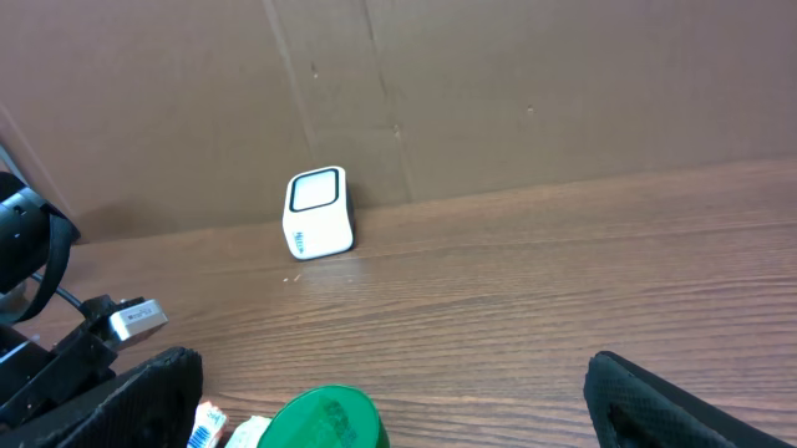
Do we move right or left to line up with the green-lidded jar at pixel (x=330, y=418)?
Left.
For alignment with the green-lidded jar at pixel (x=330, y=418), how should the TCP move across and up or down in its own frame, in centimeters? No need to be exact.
3 cm left and 10 cm down.
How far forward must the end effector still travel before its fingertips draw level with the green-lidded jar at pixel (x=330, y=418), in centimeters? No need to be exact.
7 cm.
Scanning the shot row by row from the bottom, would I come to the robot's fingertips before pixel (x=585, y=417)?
No.
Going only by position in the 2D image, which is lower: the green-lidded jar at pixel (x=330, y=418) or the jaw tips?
The green-lidded jar at pixel (x=330, y=418).
